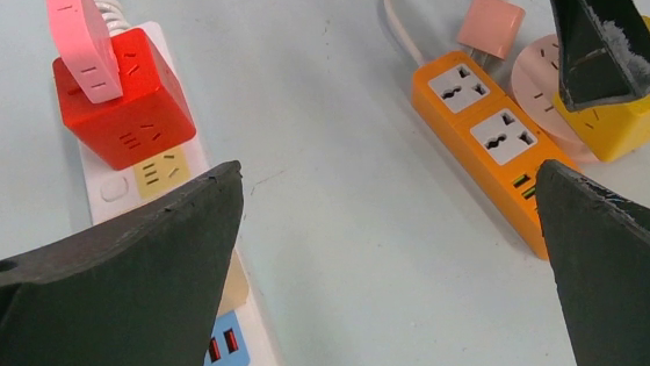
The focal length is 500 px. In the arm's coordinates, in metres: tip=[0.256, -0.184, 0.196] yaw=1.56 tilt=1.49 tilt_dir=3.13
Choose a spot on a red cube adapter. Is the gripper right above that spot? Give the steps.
Red cube adapter: at (131, 127)
Going straight down, the gripper lands at: (406, 321)
Gap right in the image ≈ -0.168 m
Gap up in the image ≈ 0.101 m
Image right, in the arm's axes = (cos(yaw), sin(yaw)) = (cos(1.56), sin(1.56)) = (0.011, 1.000)
Image up, in the arm's axes = (-sin(yaw), cos(yaw)) = (-1.000, 0.011)
Move = gap right · image right + gap up · image up = -0.168 · (0.011, 1.000) + 0.101 · (-1.000, 0.011) = (-0.103, -0.167) m
Goal = tip + move = (0.256, -0.184) + (-0.103, -0.167) = (0.153, -0.351) m
Length of the move = √((-0.103)² + (-0.167)²) = 0.196 m
Lined up (within 0.02 m)? 0.196 ≥ 0.02, so no
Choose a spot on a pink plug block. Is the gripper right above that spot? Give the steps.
Pink plug block: at (80, 35)
Going straight down, the gripper lands at: (406, 321)
Gap right in the image ≈ -0.159 m
Gap up in the image ≈ 0.106 m
Image right, in the arm's axes = (cos(yaw), sin(yaw)) = (cos(1.56), sin(1.56)) = (0.011, 1.000)
Image up, in the arm's axes = (-sin(yaw), cos(yaw)) = (-1.000, 0.011)
Move = gap right · image right + gap up · image up = -0.159 · (0.011, 1.000) + 0.106 · (-1.000, 0.011) = (-0.108, -0.158) m
Goal = tip + move = (0.256, -0.184) + (-0.108, -0.158) = (0.148, -0.342) m
Length of the move = √((-0.108)² + (-0.158)²) = 0.191 m
Lined up (within 0.02 m)? 0.191 ≥ 0.02, so no
